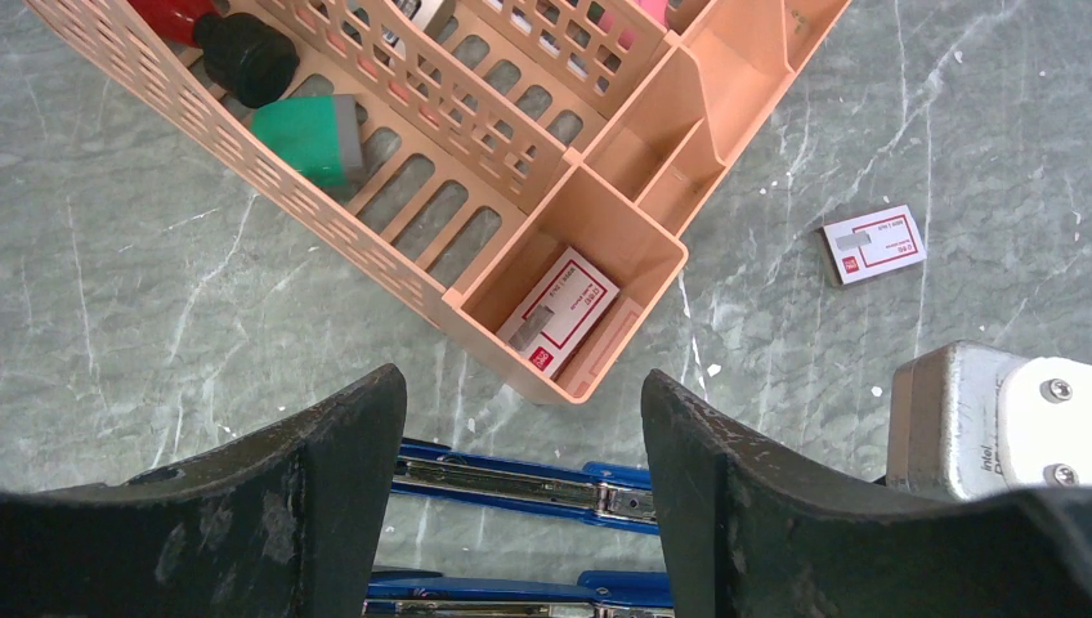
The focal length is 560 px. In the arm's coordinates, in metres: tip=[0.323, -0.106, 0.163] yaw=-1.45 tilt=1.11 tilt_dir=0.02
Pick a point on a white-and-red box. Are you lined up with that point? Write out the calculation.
White-and-red box: pixel (556, 310)
Spot straight below the gripper: (476, 404)
Error right in the picture ≈ 0.040 m
Error up in the picture ≈ 0.050 m
Picture right, in the arm's axes = (cos(yaw), sin(yaw)) = (cos(-1.45), sin(-1.45)) = (0.121, -0.993)
Picture up, in the arm's axes = (-sin(yaw), cos(yaw)) = (0.993, 0.121)
Move = error right × picture right + error up × picture up = 0.040 × (0.121, -0.993) + 0.050 × (0.993, 0.121) = (0.054, -0.034) m
Target = tip + move = (0.323, -0.106) + (0.054, -0.034) = (0.377, -0.140) m
Length of the move = √(0.054² + (-0.034)²) = 0.064 m
Lined up (within 0.02 m)? 0.064 ≥ 0.02, so no
